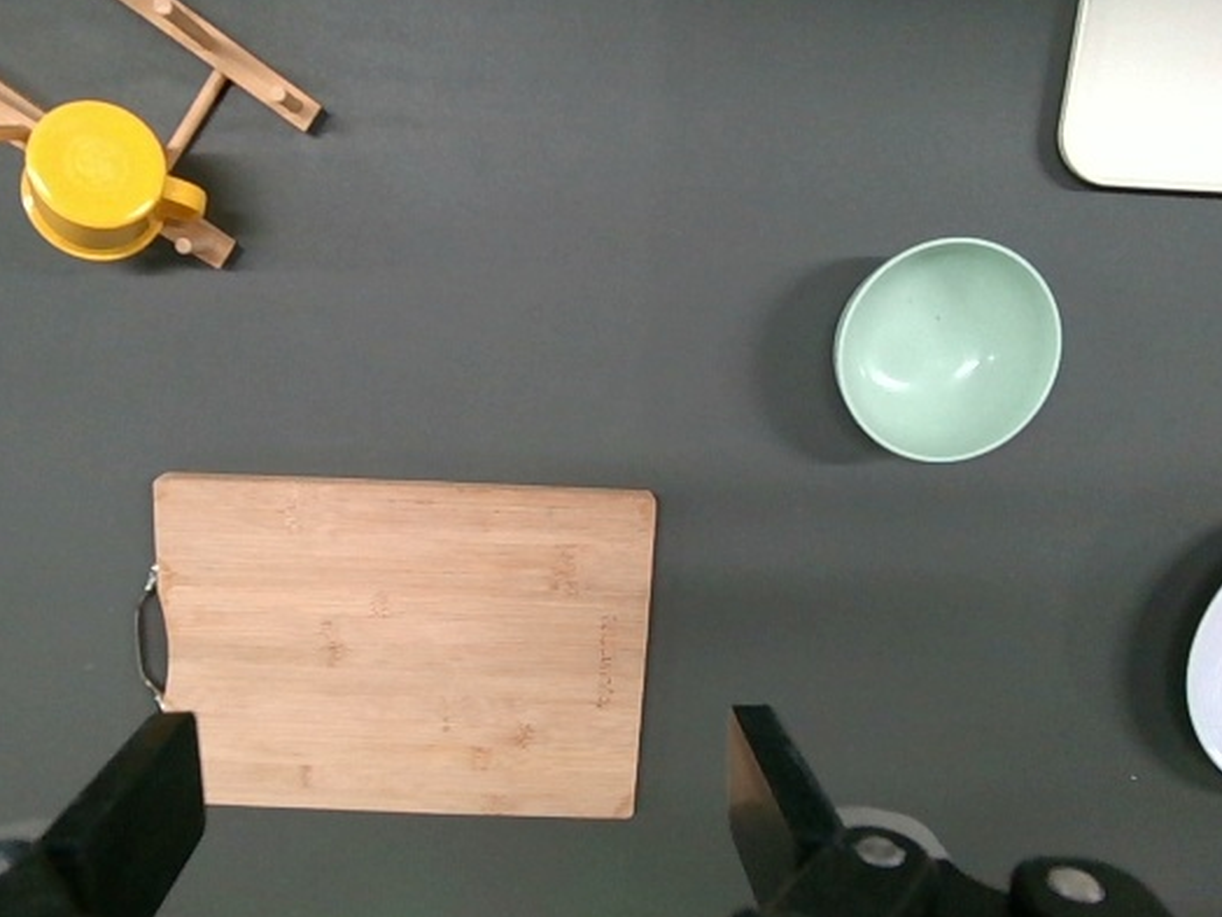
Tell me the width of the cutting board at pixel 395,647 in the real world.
0.324 m

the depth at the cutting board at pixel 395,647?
0.613 m

